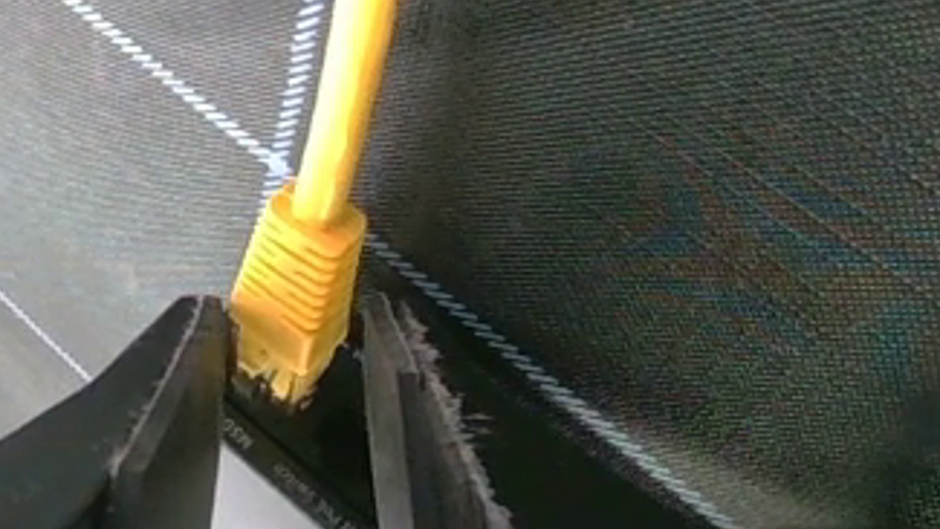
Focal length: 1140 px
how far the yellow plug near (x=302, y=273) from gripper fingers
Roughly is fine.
Around 2 cm
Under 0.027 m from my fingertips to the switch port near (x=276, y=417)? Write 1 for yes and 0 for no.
1
